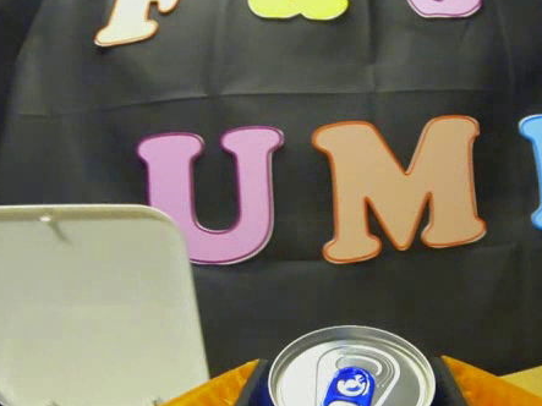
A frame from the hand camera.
### Work out whether the surface at (432, 198) or the lid at (69, 313) is the more distant one.
The surface at (432, 198).

### Give me the range from the camera to the surface at (527, 228).
About 67.7 cm.

### How far does the surface at (305, 346) lie from the point of view of this shot?
About 13.2 cm.

### Depth comparison between the surface at (467, 339) and the surface at (507, 396): which is farther?
The surface at (467, 339).

### the surface at (237, 197) further than 42 cm from cam
(yes/no)
Yes.

### What is the distance between the camera and the surface at (467, 56)?
About 69.1 cm.

### In the actual world, the lid at (69, 313) is how far from the surface at (527, 228)?
About 80.5 cm.

### The surface at (305, 346) to the surface at (237, 197), how far?
About 66.3 cm.

